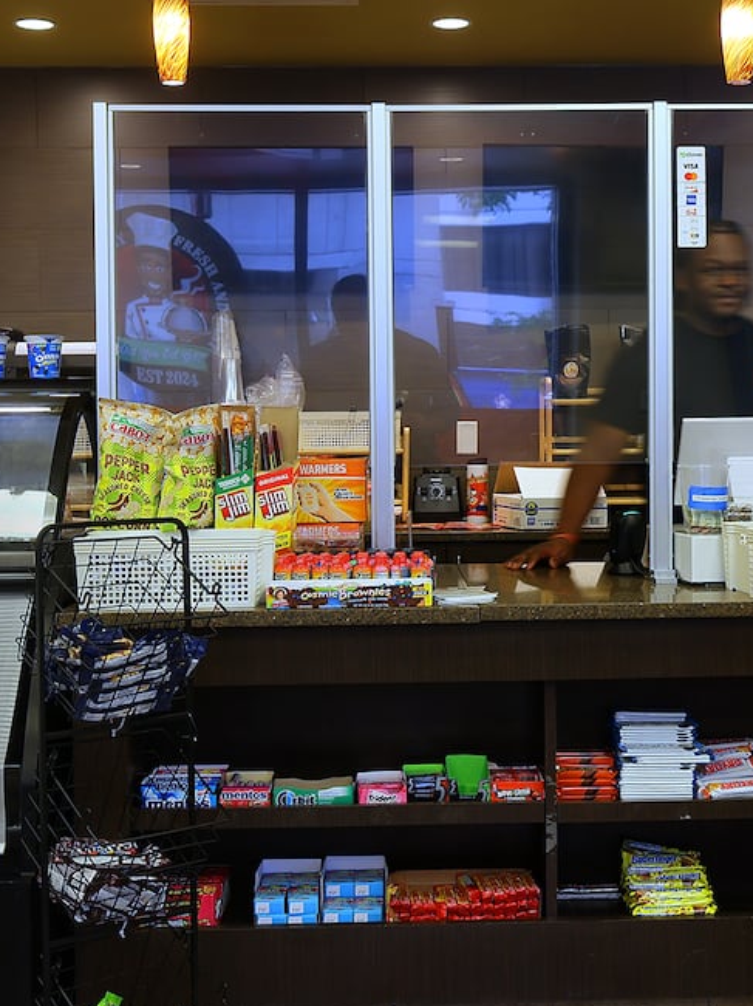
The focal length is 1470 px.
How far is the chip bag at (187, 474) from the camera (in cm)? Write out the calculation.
Endpoints: (202, 406), (185, 526)
Actual size: about 28.3 cm
Size in pixels = sqrt((202 - 185)^2 + (526 - 406)^2) = 121 px
Distance from the camera = focal length * actual size / size in pixels = 1470 * 28.3 / 121 = 343.8 cm
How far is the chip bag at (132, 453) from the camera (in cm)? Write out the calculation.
Endpoints: (136, 402), (128, 520)
Actual size: about 27.3 cm
Size in pixels = sqrt((136 - 128)^2 + (520 - 402)^2) = 118 px
Distance from the camera = focal length * actual size / size in pixels = 1470 * 27.3 / 118 = 340.1 cm
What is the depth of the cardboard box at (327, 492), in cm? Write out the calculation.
Endpoints: (295, 492), (369, 492)
Actual size: about 19.3 cm
Size in pixels = 369 - 295 = 74 px
Distance from the camera = focal length * actual size / size in pixels = 1470 * 19.3 / 74 = 383.4 cm
